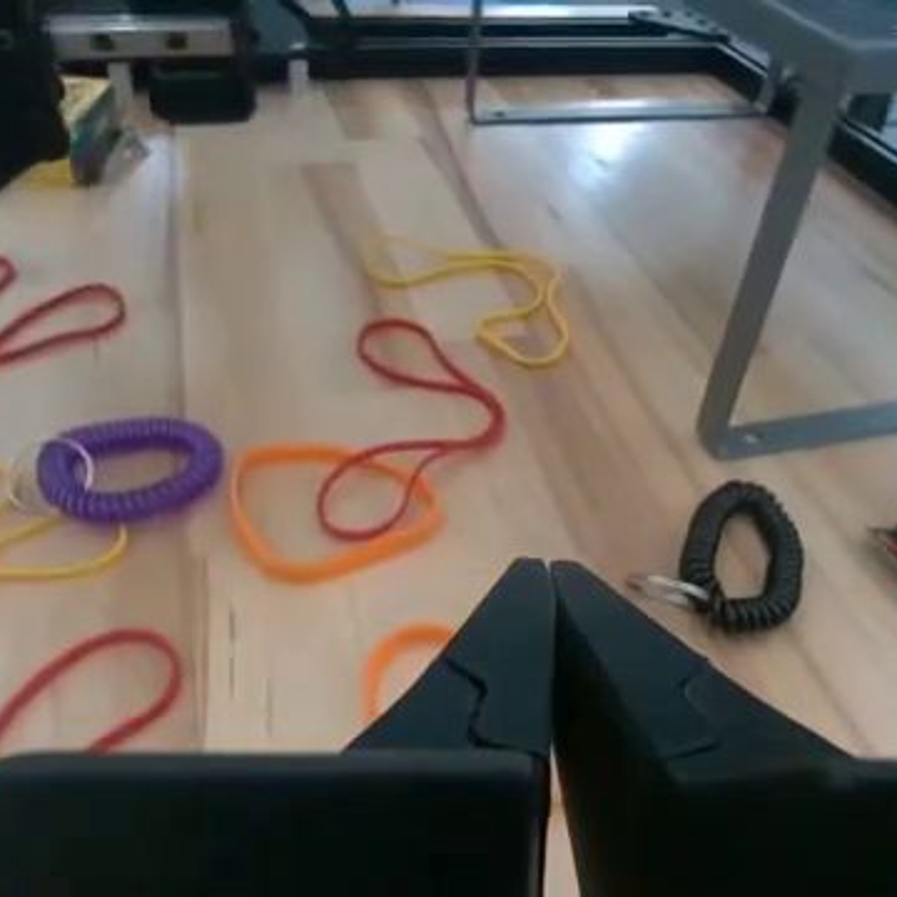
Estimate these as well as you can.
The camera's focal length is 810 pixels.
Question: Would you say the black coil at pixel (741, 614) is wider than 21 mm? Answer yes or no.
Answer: yes

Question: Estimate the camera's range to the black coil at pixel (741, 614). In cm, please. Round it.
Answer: Its depth is about 22 cm.

